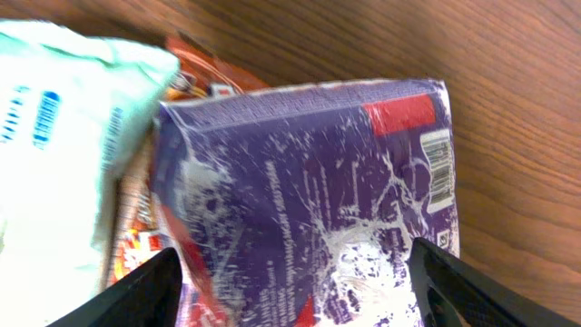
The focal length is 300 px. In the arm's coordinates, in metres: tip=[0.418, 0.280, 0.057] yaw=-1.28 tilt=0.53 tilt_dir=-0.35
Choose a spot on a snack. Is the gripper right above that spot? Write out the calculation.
Snack: pixel (83, 84)
Going straight down, the gripper lands at: (249, 227)
Gap right in the image ≈ -0.063 m
Gap up in the image ≈ 0.059 m
Image right, in the arm's axes = (cos(yaw), sin(yaw)) = (cos(-1.28), sin(-1.28)) = (0.287, -0.958)
Image up, in the arm's axes = (-sin(yaw), cos(yaw)) = (0.958, 0.287)
Move = gap right * image right + gap up * image up = -0.063 * (0.287, -0.958) + 0.059 * (0.958, 0.287) = (0.038, 0.077) m
Target = tip + move = (0.418, 0.280) + (0.038, 0.077) = (0.456, 0.357) m
Distance to move = sqrt(0.038^2 + 0.077^2) = 0.086 m
Lined up (within 0.02 m)? 0.086 >= 0.02, so no
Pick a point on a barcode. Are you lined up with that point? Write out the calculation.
Barcode: pixel (434, 140)
Going straight down, the gripper lands at: (249, 227)
Gap right in the image ≈ 0.063 m
Gap up in the image ≈ 0.045 m
Image right, in the arm's axes = (cos(yaw), sin(yaw)) = (cos(-1.28), sin(-1.28)) = (0.287, -0.958)
Image up, in the arm's axes = (-sin(yaw), cos(yaw)) = (0.958, 0.287)
Move = gap right * image right + gap up * image up = 0.063 * (0.287, -0.958) + 0.045 * (0.958, 0.287) = (0.061, -0.047) m
Target = tip + move = (0.418, 0.280) + (0.061, -0.047) = (0.479, 0.233) m
Distance to move = sqrt(0.061^2 + (-0.047)^2) = 0.077 m
Lined up (within 0.02 m)? 0.077 >= 0.02, so no
